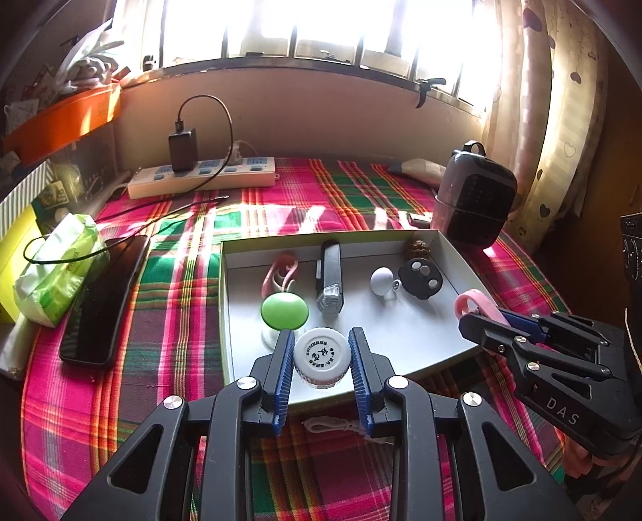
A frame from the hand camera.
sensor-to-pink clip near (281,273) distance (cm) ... 21.9
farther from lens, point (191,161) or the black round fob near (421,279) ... point (191,161)
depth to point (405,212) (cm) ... 37.1
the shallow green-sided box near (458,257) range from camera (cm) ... 24.6
